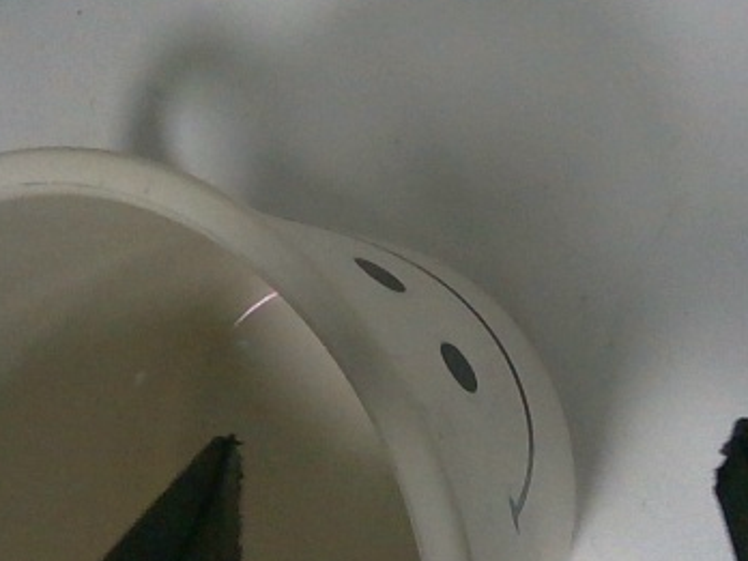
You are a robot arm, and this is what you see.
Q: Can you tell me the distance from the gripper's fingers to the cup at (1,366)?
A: 7.1 cm
